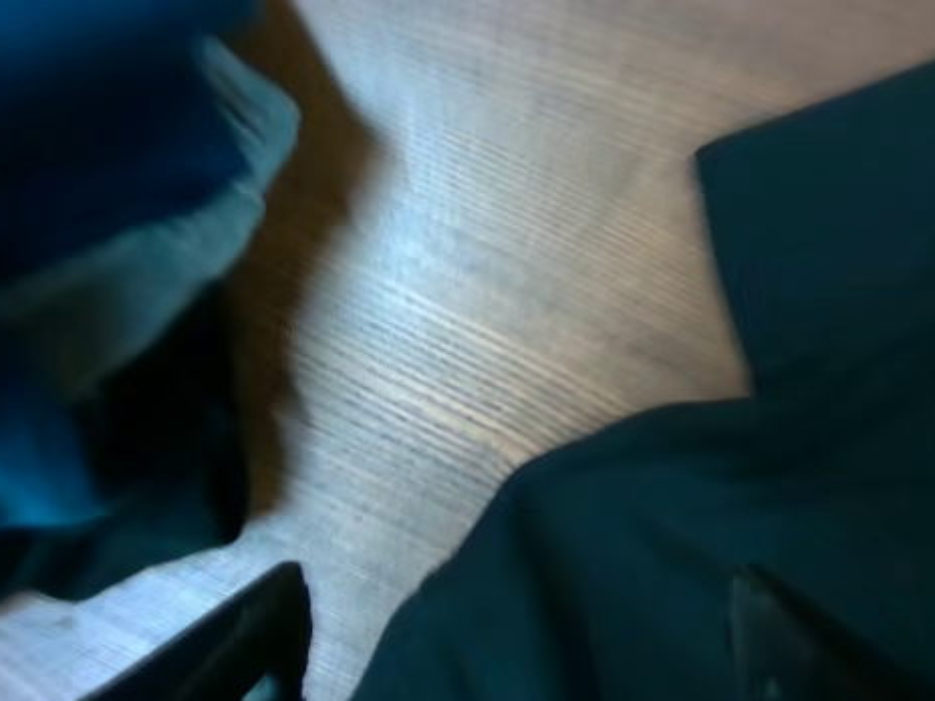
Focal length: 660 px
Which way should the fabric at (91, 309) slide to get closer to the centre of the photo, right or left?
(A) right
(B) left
(A) right
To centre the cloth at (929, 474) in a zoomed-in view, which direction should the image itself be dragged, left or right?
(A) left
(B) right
(A) left
